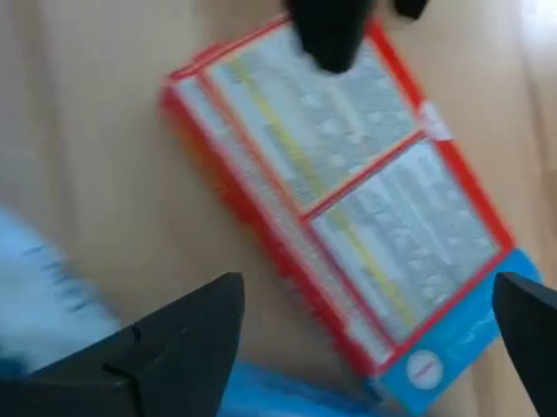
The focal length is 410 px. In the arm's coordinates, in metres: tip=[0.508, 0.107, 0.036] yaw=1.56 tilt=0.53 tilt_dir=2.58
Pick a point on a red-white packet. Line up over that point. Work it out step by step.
Red-white packet: at (343, 216)
Spot straight below the gripper: (359, 291)
Gap right in the image ≈ -0.005 m
Gap up in the image ≈ 0.022 m
Image right, in the arm's axes = (cos(yaw), sin(yaw)) = (cos(1.56), sin(1.56)) = (0.011, 1.000)
Image up, in the arm's axes = (-sin(yaw), cos(yaw)) = (-1.000, 0.011)
Move = gap right × image right + gap up × image up = -0.005 × (0.011, 1.000) + 0.022 × (-1.000, 0.011) = (-0.022, -0.005) m
New position = tip + move = (0.508, 0.107) + (-0.022, -0.005) = (0.486, 0.102) m
Length of the move = √((-0.022)² + (-0.005)²) = 0.023 m
Lined up before moving (within 0.02 m)? 0.023 ≥ 0.02, so no
